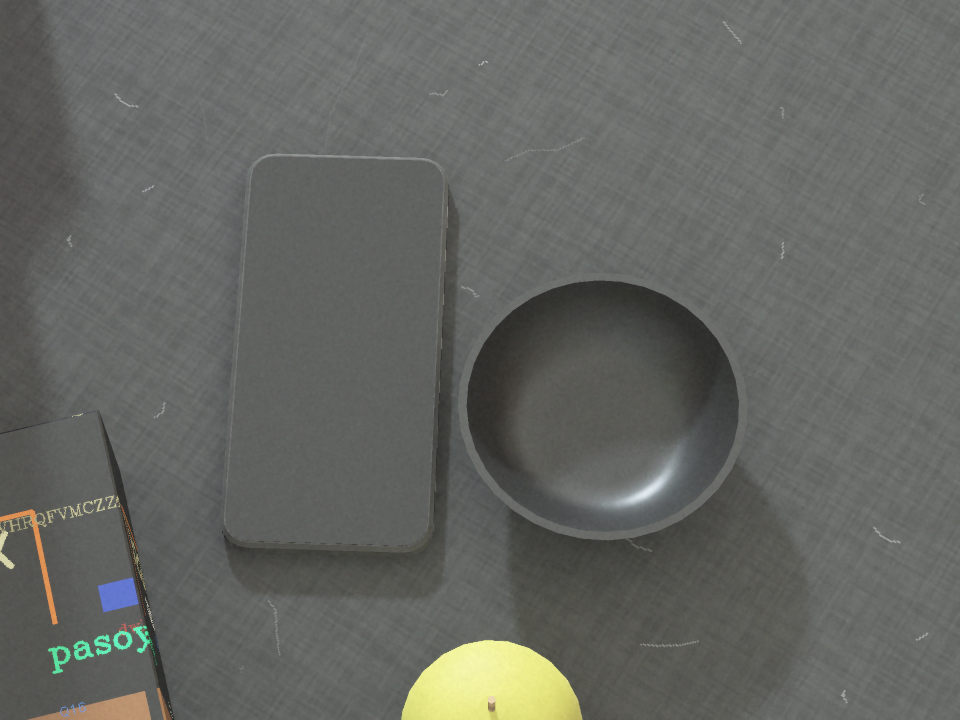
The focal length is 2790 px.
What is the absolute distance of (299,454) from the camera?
39.27 inches

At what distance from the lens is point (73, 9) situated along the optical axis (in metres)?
1.080

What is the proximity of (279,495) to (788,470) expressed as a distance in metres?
0.182

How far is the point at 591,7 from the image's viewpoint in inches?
42.49

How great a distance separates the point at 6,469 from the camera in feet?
3.086

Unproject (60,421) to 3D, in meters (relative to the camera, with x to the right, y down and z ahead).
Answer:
(-0.142, 0.021, 0.948)

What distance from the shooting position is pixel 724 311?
1.028m

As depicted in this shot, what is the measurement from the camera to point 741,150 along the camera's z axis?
105.4cm

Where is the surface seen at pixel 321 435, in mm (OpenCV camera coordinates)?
(-57, 27, 1000)

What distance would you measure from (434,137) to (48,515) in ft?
0.733

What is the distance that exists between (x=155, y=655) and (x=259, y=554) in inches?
2.72

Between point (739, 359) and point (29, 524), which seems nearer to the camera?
point (29, 524)

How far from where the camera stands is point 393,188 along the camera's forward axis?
1039 mm

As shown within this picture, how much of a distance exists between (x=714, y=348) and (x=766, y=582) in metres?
0.085

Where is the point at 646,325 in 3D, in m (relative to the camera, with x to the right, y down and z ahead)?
(0.060, -0.012, 1.008)

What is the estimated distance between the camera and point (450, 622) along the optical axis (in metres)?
0.981

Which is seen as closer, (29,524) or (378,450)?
(29,524)

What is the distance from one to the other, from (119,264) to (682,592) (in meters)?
0.242

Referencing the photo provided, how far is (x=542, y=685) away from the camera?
91.8 centimetres

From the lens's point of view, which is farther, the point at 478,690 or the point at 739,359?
the point at 739,359

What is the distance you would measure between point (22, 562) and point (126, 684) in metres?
0.056
